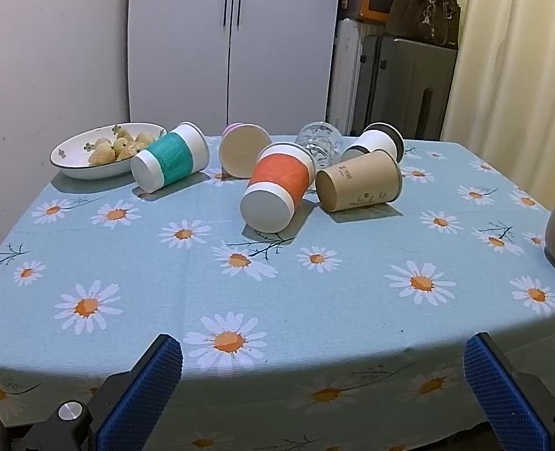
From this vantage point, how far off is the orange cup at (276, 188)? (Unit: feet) 1.1
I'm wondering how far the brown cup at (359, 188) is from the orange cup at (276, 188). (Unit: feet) 0.3
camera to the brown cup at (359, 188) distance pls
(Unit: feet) 1.3
